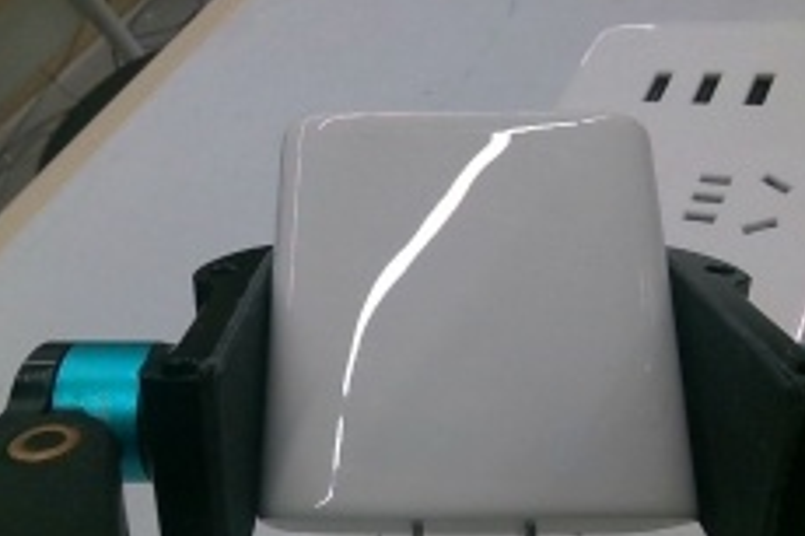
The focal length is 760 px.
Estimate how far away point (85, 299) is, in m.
0.333
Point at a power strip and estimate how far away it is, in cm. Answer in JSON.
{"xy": [757, 96], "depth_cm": 20.4}
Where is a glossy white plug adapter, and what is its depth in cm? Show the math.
Location: (474, 397)
Endpoints: (479, 117), (479, 530)
Size in pixels = 530 - 117 = 413 px
Real size ≈ 5.1 cm
Depth = focal length · real size / size in pixels = 760 · 5.1 / 413 = 9.4 cm
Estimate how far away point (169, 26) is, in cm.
233.4
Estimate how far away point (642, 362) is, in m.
0.088
